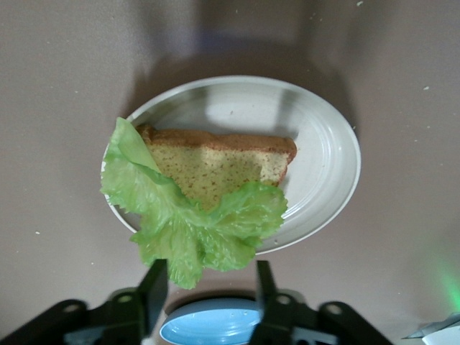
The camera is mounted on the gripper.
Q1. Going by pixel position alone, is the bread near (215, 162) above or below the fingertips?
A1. Above

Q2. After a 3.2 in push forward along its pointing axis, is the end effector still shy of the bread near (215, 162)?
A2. No

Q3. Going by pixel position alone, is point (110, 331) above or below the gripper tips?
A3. Below

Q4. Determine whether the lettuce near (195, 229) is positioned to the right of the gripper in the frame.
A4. No

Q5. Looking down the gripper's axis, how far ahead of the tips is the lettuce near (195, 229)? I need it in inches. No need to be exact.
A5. 2 in

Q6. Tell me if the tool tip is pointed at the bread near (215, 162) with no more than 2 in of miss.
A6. No

